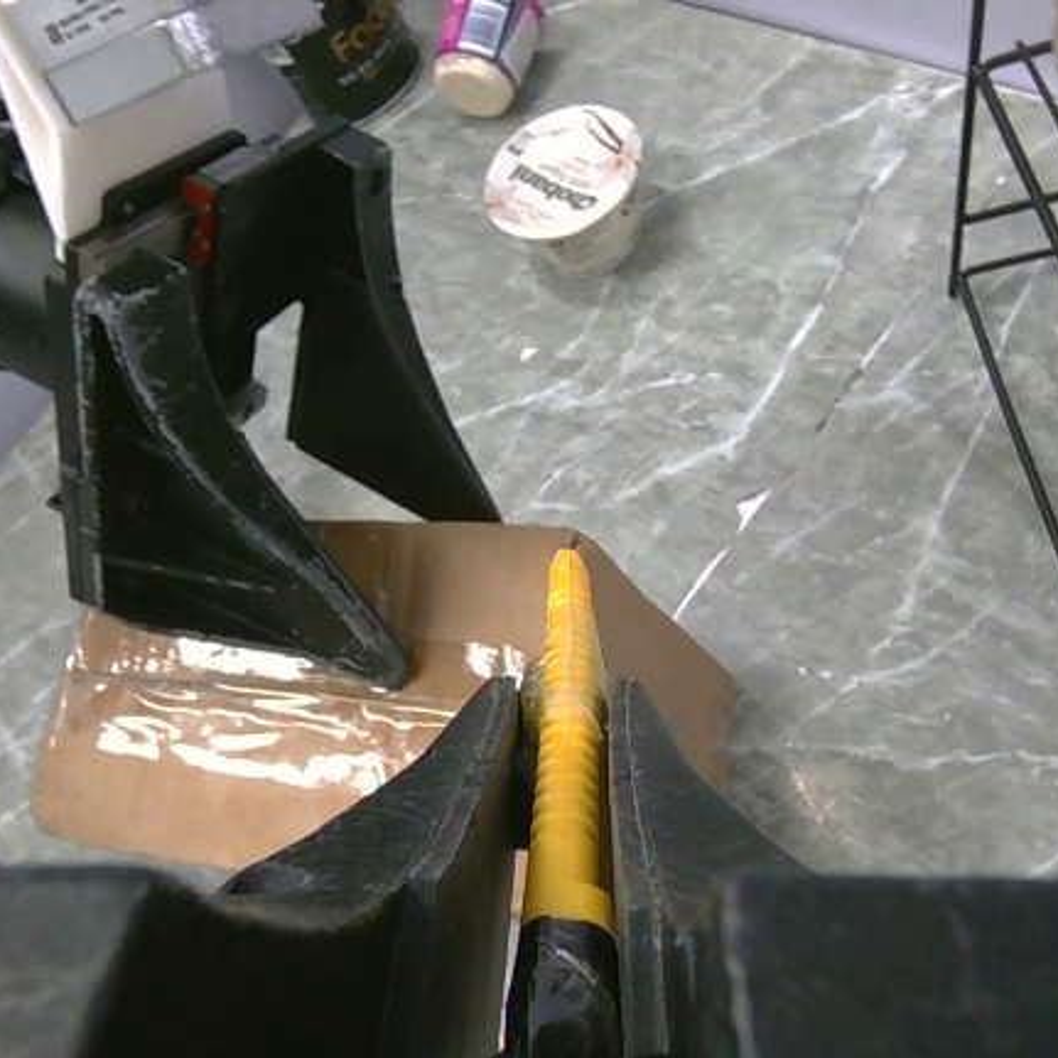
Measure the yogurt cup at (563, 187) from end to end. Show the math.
Physical size: about 9.4 cm
Edge pixels: (563, 109), (563, 273)
Apparent size = 273 - 109 = 164 px
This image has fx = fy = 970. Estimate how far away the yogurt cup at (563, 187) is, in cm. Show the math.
Distance from the camera = focal length * physical size / apparent size = 970 * 9.4 / 164 = 55.6 cm
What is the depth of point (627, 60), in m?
0.648
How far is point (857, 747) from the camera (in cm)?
43.2
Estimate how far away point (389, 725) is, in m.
0.260
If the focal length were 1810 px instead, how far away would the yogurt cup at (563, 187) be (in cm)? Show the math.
Distance from the camera = focal length * physical size / apparent size = 1810 * 9.4 / 164 = 103.7 cm
